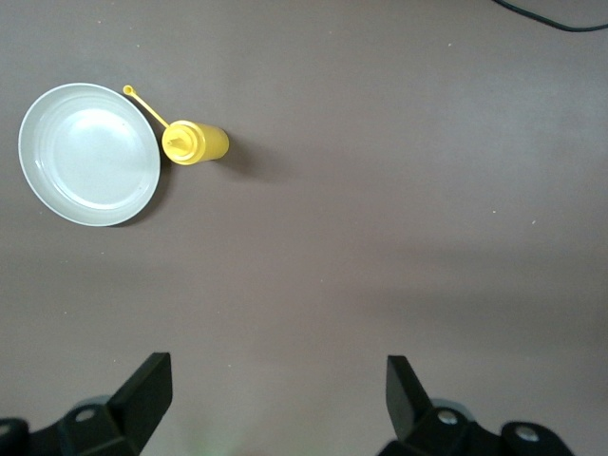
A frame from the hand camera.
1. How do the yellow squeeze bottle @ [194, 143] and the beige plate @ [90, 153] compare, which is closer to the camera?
It's the yellow squeeze bottle.
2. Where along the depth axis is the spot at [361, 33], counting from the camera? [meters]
0.503 m.
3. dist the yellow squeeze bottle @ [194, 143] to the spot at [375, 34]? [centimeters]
I get 30.0 cm.
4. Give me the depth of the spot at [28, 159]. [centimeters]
I'd say 51.7 cm.
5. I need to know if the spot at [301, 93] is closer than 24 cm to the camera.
no
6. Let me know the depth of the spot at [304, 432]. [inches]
25.1 in or so.
